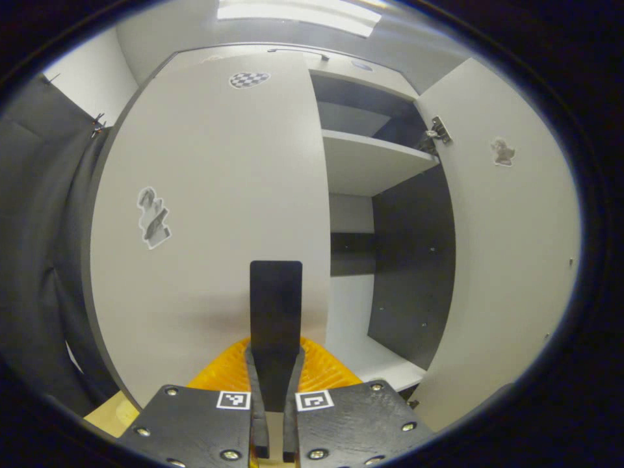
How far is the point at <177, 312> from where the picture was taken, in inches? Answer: 6.0 inches
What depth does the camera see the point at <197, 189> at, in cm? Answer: 17.0 centimetres
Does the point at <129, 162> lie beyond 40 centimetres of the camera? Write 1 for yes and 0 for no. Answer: 0
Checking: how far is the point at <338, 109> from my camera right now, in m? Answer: 0.400 metres
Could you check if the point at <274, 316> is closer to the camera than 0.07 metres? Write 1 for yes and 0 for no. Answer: 0
